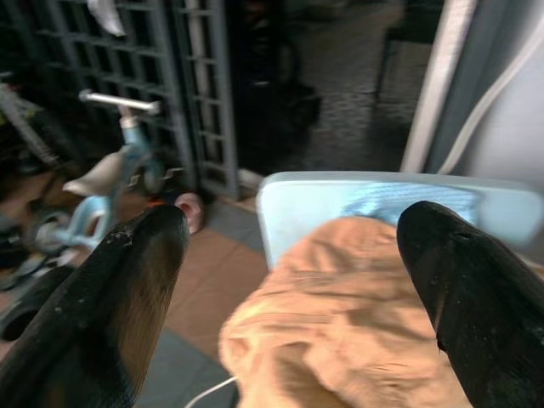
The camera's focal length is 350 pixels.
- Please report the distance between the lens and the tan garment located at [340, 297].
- 31.1 cm
